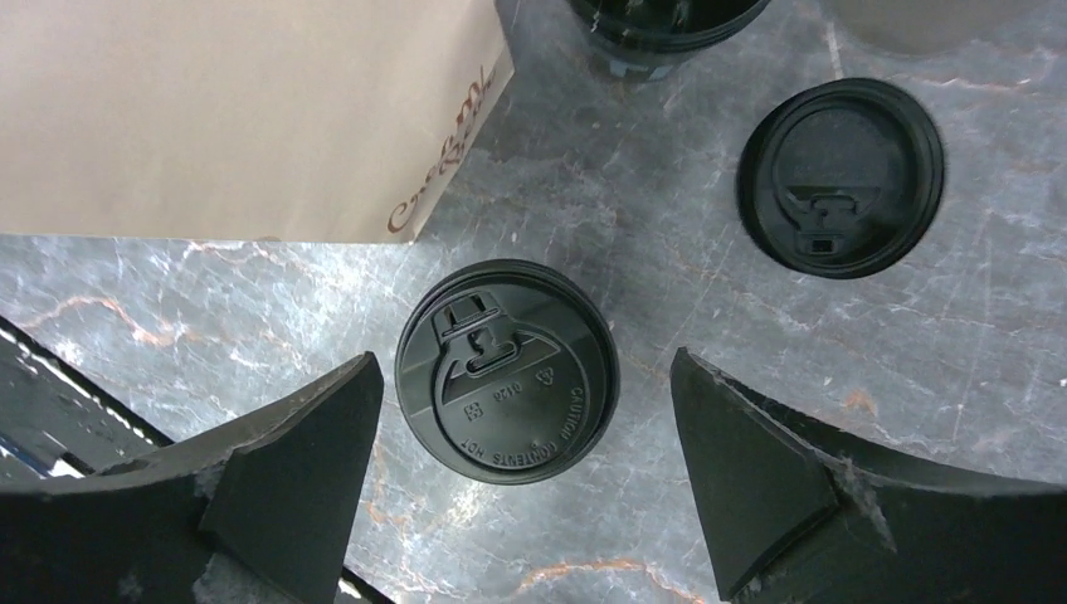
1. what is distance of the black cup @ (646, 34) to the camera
18.7 centimetres
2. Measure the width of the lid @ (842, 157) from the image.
9.4 centimetres
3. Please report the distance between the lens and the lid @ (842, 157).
26.3 centimetres
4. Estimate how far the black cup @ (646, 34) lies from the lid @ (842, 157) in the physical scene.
13.7 centimetres
